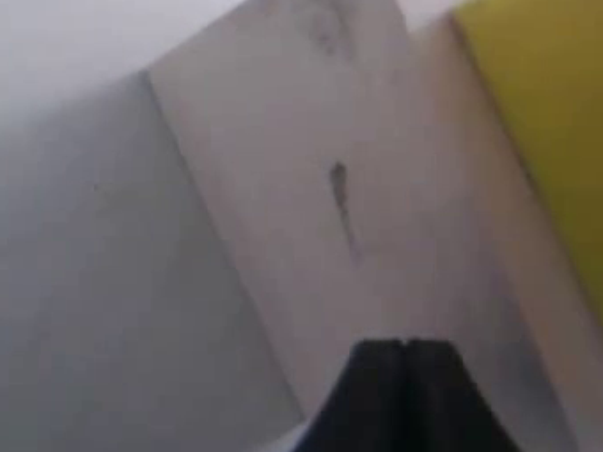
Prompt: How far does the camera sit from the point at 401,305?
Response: 0.137 m

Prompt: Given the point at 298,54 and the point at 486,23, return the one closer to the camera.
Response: the point at 486,23

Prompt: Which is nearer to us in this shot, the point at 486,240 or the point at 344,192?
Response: the point at 486,240

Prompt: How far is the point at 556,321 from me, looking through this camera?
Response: 0.117 m

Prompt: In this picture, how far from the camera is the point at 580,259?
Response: 0.116 m

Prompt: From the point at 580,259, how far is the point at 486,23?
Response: 0.035 m

